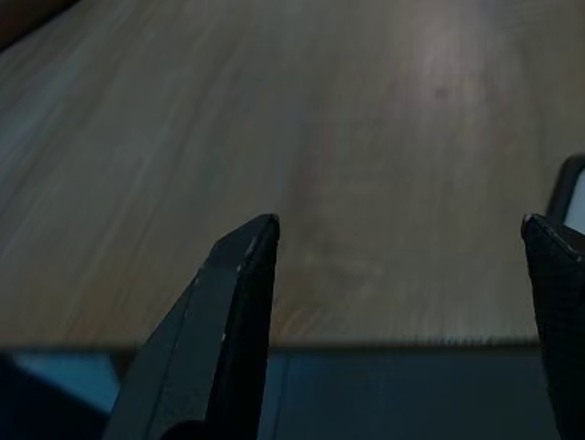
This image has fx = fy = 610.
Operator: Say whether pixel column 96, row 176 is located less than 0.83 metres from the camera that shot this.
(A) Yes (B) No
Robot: A
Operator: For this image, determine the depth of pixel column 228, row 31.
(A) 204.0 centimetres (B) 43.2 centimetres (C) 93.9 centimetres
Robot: B
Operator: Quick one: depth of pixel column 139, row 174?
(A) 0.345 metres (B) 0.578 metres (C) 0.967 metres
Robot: A
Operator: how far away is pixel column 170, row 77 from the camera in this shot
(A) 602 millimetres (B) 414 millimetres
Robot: B
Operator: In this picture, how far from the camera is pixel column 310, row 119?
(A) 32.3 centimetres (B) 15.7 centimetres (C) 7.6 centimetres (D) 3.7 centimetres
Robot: A
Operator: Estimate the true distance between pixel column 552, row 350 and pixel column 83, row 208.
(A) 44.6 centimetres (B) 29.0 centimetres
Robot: B
